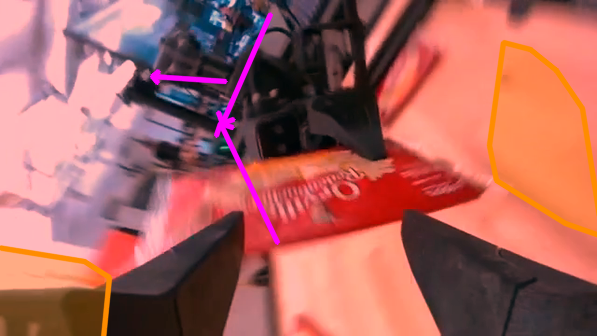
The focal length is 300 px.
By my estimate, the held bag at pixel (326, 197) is 16.8 cm from the camera.
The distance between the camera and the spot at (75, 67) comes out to 357.0 cm.
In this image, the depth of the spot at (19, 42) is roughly 333.5 cm.
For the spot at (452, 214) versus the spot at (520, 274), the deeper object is the spot at (452, 214).
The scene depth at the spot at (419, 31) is 57.0 cm.
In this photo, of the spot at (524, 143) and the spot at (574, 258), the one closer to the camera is the spot at (574, 258).
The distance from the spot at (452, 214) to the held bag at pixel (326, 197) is 28.4 cm.
